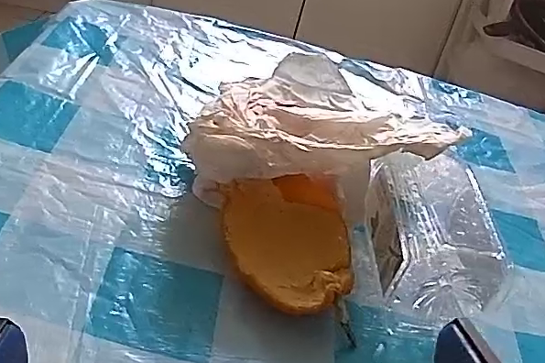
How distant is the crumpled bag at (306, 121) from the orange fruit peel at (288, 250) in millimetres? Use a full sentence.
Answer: The distance of the orange fruit peel from the crumpled bag is about 73 mm.
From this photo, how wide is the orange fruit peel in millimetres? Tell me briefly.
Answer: Width-wise, the orange fruit peel comes in at 59 mm.
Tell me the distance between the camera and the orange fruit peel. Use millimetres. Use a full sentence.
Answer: The photo places the orange fruit peel at a depth of 269 mm.
